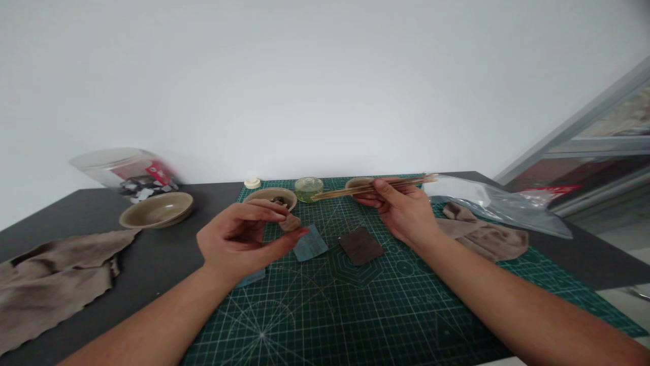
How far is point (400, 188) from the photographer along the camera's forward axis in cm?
24.1

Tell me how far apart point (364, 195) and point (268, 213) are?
0.152 m

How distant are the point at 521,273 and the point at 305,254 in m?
0.357

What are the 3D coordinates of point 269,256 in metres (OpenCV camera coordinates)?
(-0.050, 0.090, 0.147)

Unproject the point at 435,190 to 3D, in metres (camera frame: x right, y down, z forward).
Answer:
(0.286, 0.023, 0.399)

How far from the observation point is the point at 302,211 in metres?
0.369

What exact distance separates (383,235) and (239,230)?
0.883 feet

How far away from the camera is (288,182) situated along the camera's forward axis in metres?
0.470

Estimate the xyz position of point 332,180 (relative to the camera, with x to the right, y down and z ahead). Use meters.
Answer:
(0.032, -0.013, 0.480)

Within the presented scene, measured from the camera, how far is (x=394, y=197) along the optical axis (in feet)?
0.721

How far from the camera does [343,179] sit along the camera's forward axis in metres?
0.483

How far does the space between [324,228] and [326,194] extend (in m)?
0.135

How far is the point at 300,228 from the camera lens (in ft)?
0.511

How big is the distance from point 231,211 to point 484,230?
45.4 centimetres

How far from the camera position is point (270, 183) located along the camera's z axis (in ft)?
1.521

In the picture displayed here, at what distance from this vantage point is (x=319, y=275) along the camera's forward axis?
253mm

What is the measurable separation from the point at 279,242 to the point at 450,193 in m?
0.418

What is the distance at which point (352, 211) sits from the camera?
371 millimetres
